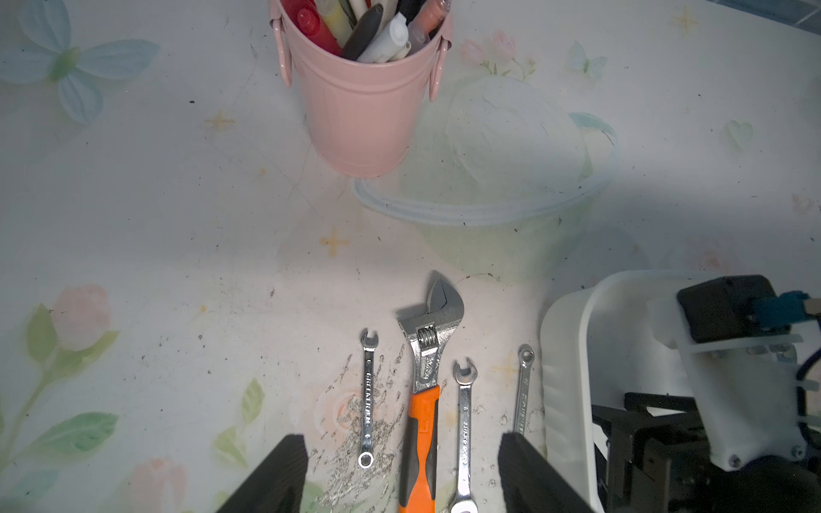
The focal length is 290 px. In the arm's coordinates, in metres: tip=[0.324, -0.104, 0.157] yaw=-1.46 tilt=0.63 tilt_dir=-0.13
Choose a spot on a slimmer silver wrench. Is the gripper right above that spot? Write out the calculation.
Slimmer silver wrench: pixel (369, 343)
Spot straight below the gripper: (371, 365)
Error right in the image ≈ -0.003 m
Error up in the image ≈ 0.017 m
Image right, in the arm's axes = (cos(yaw), sin(yaw)) = (cos(-1.46), sin(-1.46)) = (0.111, -0.994)
Image up, in the arm's axes = (-sin(yaw), cos(yaw)) = (0.994, 0.111)
Move = error right · image right + error up · image up = -0.003 · (0.111, -0.994) + 0.017 · (0.994, 0.111) = (0.017, 0.005) m
Target = tip + move = (0.324, -0.104) + (0.017, 0.005) = (0.341, -0.099) m
Distance to move = √(0.017² + 0.005²) = 0.018 m
Lined up (within 0.02 m)? 0.018 < 0.02, so yes
